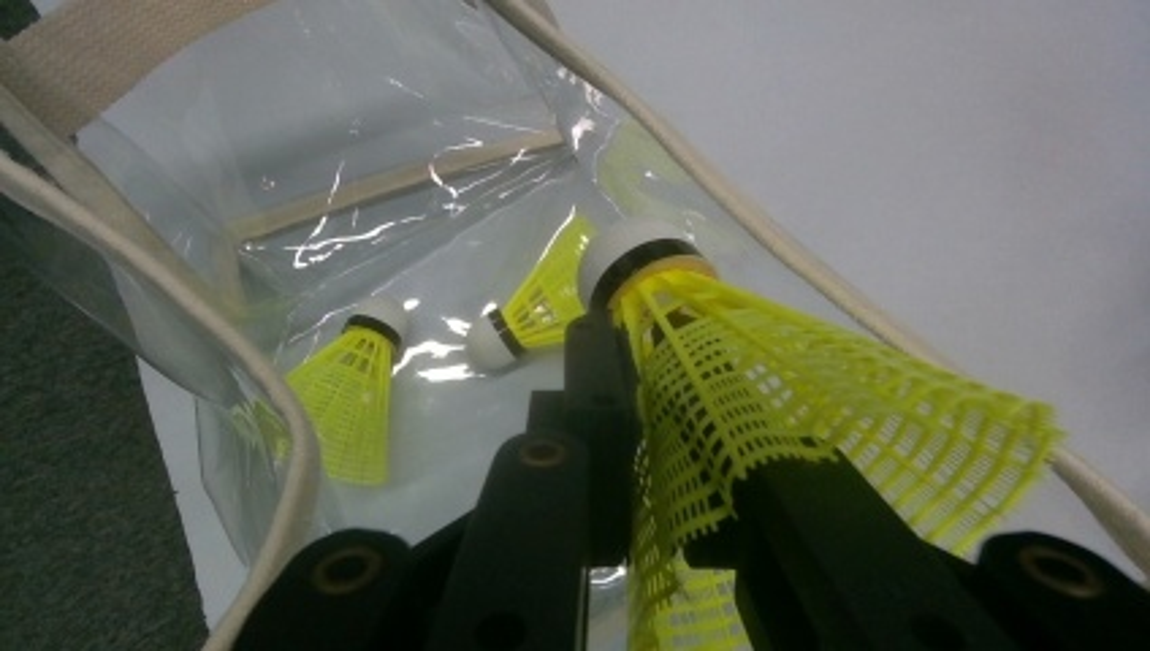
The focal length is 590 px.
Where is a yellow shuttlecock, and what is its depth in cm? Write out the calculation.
Position in the image: (340, 383)
Endpoints: (331, 475), (351, 319)
Apparent span = sqrt((351 - 331)^2 + (475 - 319)^2) = 157 px
True span ≈ 6.8 cm
Depth = focal length * true span / apparent span = 590 * 6.8 / 157 = 25.6 cm
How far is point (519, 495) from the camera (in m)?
0.066
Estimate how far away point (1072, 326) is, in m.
0.390
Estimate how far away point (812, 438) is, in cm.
7.6
